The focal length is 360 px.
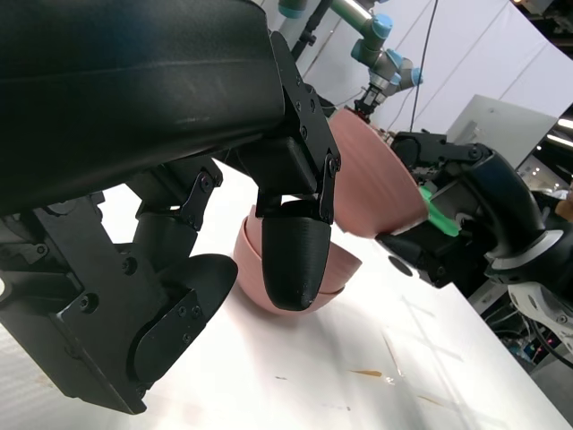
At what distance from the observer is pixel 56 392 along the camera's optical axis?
18.1 cm

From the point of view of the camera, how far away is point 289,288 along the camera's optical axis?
13.7cm

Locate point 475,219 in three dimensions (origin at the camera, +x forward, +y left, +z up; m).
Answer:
(0.276, -0.144, -0.004)

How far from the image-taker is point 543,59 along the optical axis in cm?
219.3

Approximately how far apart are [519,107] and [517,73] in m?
0.952

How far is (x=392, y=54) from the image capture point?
1.312 meters

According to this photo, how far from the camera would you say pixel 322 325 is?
373 mm

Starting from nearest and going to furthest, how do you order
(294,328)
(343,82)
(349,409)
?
(349,409) < (294,328) < (343,82)

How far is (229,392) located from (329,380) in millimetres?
104

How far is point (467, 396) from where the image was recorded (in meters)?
0.423

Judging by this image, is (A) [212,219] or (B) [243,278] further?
(A) [212,219]

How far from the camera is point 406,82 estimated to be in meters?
1.528

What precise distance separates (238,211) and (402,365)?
278 millimetres

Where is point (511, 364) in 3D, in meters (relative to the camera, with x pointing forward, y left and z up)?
(0.598, -0.375, -0.254)

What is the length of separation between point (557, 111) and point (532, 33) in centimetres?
56.3

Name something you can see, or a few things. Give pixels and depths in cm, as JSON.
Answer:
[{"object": "tilted bowl", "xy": [376, 184], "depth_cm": 26.3}]

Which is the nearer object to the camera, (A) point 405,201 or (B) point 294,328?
(A) point 405,201

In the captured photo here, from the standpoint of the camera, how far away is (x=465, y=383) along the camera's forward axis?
1.463 ft
